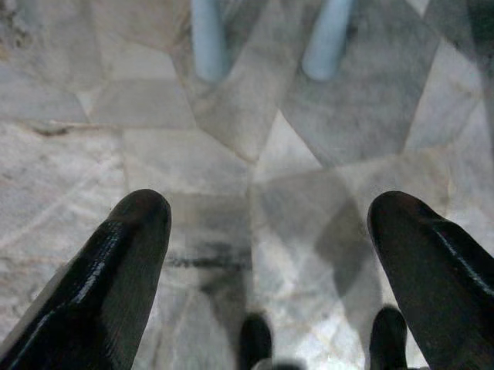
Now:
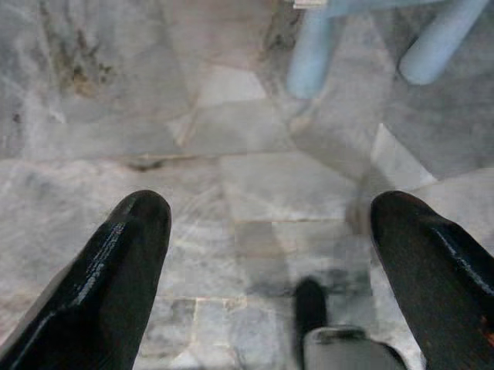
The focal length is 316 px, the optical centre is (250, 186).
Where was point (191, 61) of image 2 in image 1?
[109, 36]
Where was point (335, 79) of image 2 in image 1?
[242, 67]
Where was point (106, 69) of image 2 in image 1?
[23, 34]
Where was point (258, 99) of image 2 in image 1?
[168, 78]
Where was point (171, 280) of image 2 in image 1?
[60, 243]
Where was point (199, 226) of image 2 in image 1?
[96, 193]
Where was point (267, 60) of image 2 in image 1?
[181, 43]
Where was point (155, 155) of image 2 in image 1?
[62, 121]
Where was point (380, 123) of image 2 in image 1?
[279, 111]
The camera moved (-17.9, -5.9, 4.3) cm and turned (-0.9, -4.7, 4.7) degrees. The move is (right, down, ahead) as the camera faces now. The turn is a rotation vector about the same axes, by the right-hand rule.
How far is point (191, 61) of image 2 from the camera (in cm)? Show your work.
Match in image 1: (109, 36)
Lens distortion: small
With the camera's turn undone = (109, 36) rotated by (0.9, 4.7, -4.7) degrees = (127, 46)
Disparity in x = 127 - 191 = -64 px
Pixels from centre = 127 - 250 = -123 px
Depth = (focal length * move right - pixels from centre * move ahead) / disparity = (316 * (-17.9) - (-123) * 4.3) / (-64) = (-5656.4 - (-528.9)) / (-64) = -5127.5 / (-64) = 80.1 cm
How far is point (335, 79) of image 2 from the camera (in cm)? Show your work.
Match in image 1: (242, 67)
Lens distortion: small
With the camera's turn undone = (242, 67) rotated by (0.9, 4.7, -4.7) degrees = (258, 61)
Disparity in x = 258 - 335 = -77 px
Pixels from centre = 258 - 250 = 8 px
Depth = (focal length * move right - pixels from centre * move ahead) / disparity = (316 * (-17.9) - 8 * 4.3) / (-77) = (-5656.4 - 34.4) / (-77) = -5690.8 / (-77) = 73.9 cm
